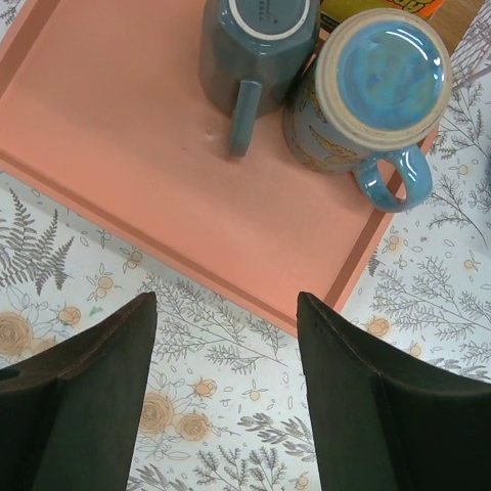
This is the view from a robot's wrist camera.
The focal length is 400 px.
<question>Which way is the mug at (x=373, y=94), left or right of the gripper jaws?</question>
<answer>Right</answer>
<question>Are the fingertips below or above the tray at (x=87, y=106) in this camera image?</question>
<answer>Below</answer>
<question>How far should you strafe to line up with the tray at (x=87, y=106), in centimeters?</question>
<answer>Left by 12 cm</answer>
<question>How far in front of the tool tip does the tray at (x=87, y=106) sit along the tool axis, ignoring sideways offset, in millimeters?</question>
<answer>225 mm</answer>
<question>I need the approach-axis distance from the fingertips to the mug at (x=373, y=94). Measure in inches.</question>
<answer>5 in</answer>
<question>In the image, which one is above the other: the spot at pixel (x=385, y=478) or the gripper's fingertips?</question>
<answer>The gripper's fingertips</answer>
